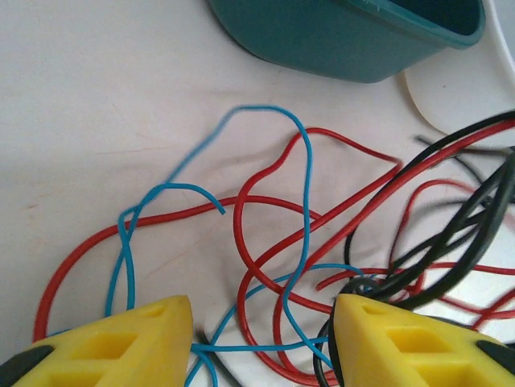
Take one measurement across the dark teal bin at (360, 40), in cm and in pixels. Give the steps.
True size ≈ 12.4 cm
Edge pixels: (237, 41), (477, 41)
Size in pixels = 477 - 237 = 240 px
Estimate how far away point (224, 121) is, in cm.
14.9
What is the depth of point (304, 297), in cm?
15.0
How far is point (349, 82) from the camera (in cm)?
20.6
